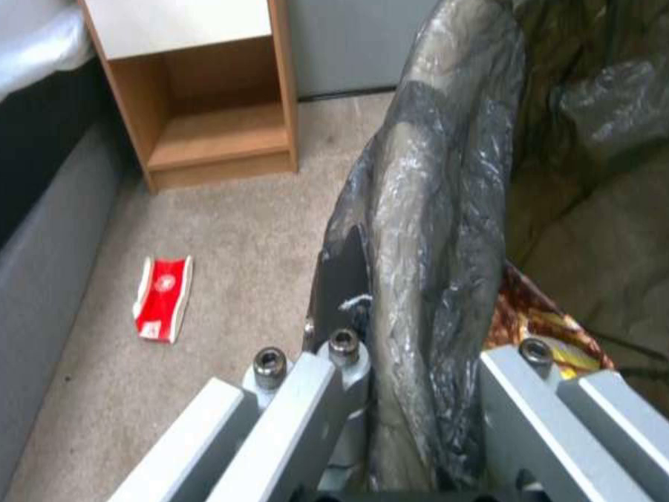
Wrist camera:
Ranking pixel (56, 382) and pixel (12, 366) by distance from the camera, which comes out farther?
pixel (56, 382)
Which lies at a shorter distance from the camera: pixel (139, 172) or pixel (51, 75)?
pixel (51, 75)
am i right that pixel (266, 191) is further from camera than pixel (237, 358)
yep
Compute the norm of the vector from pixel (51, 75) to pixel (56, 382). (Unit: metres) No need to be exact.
roughly 0.44 m
